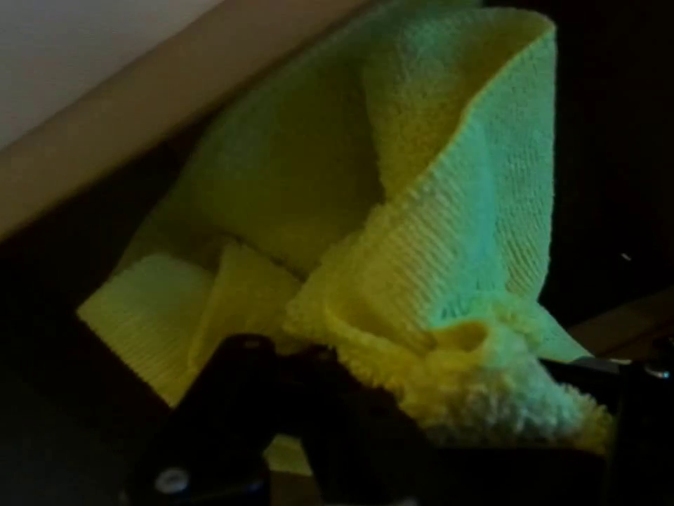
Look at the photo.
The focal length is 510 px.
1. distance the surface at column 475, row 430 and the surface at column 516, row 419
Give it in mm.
Looks like 8 mm.
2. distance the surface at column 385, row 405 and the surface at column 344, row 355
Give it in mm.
Looks like 27 mm.
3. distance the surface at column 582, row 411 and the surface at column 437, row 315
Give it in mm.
Looks like 39 mm.
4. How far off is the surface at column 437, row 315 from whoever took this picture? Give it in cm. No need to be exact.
Close to 13 cm.
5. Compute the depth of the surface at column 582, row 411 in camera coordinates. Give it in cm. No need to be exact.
Close to 10 cm.
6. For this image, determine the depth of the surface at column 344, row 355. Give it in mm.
124 mm, roughly.
